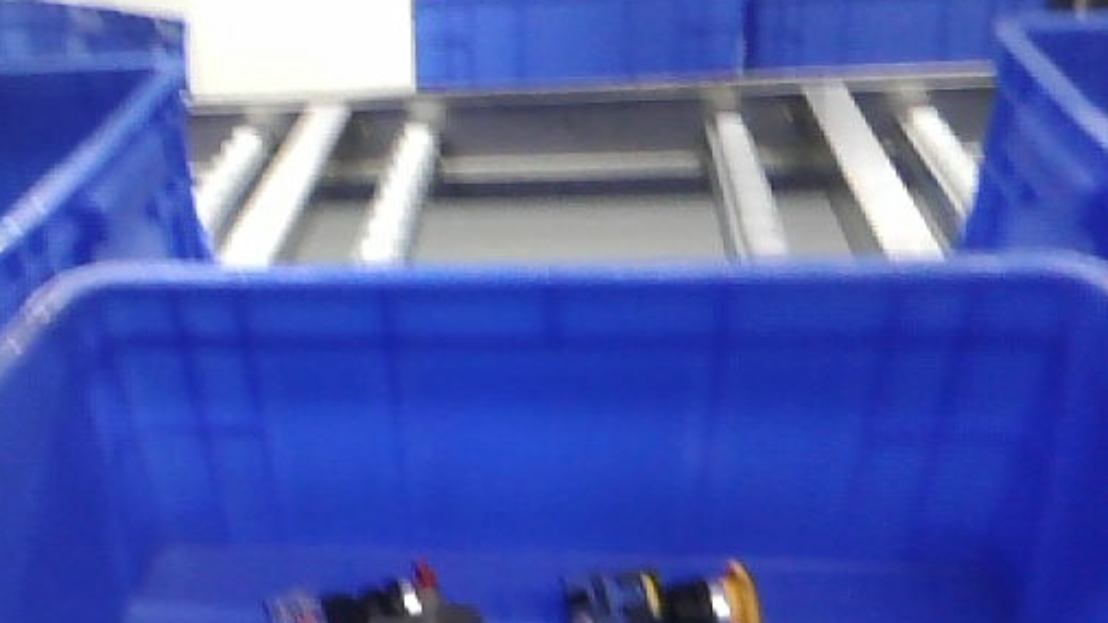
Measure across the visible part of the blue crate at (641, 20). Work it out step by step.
True span ≈ 42.2 cm
Edge pixels: (415, 35), (742, 17)
Span in the image = √((742 - 415)² + (35 - 17)²) = 327 px
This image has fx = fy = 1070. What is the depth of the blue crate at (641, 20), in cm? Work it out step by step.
Distance from the camera = focal length · true span / span in the image = 1070 · 42.2 / 327 = 138.1 cm
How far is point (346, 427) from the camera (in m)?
0.495
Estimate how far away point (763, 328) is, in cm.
44.0
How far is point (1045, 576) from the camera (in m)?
0.445
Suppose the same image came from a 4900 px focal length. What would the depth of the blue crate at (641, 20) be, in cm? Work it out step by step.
Distance from the camera = focal length · true span / span in the image = 4900 · 42.2 / 327 = 632.4 cm
